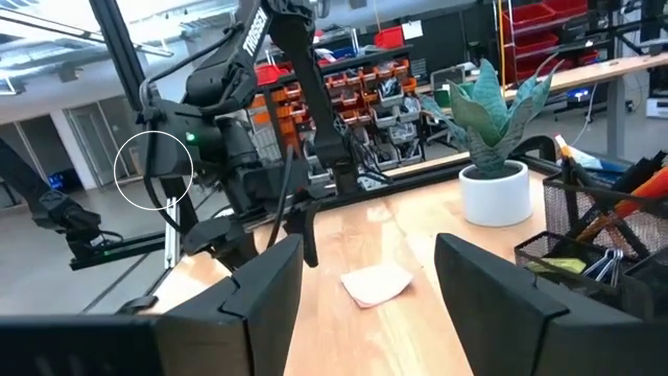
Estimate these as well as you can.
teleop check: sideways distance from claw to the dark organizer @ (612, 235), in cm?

Right 26.2 cm.

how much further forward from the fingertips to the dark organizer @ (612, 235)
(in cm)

19.8 cm.

